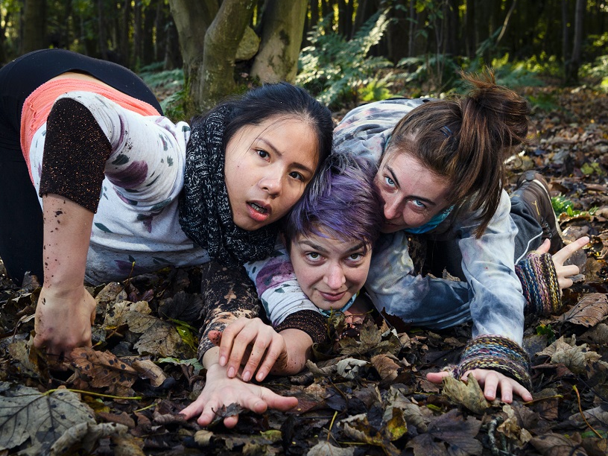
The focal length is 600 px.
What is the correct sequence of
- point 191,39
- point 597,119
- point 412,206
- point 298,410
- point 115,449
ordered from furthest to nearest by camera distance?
point 597,119 > point 191,39 > point 412,206 > point 298,410 > point 115,449

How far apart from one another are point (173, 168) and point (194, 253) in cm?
61

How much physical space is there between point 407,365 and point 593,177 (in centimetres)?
409

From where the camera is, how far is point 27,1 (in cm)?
1123

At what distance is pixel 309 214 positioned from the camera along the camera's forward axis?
8.60ft

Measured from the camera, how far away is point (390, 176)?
9.06 feet

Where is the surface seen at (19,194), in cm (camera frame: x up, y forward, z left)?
(19, 327, 158)

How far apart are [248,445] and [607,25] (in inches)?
1127

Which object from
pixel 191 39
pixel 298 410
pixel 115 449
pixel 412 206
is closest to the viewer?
pixel 115 449

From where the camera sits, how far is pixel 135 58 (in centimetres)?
1614

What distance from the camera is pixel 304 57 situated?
8.46 metres

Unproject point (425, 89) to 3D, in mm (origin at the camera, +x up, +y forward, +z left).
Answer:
(2434, 10517, -2118)

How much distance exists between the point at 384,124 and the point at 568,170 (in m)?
3.53

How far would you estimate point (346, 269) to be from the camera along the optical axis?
8.71 feet

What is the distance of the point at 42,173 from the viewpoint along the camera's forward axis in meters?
2.01

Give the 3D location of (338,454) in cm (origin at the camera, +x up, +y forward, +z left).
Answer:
(-67, 177, -10)

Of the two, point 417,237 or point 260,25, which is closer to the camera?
point 417,237

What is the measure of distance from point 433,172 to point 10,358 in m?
1.86

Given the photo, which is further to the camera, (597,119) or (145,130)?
(597,119)

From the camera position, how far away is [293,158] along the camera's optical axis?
8.25 ft

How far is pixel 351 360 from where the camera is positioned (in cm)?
237

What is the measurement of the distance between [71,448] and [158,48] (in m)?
21.3

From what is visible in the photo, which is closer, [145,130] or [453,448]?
[453,448]
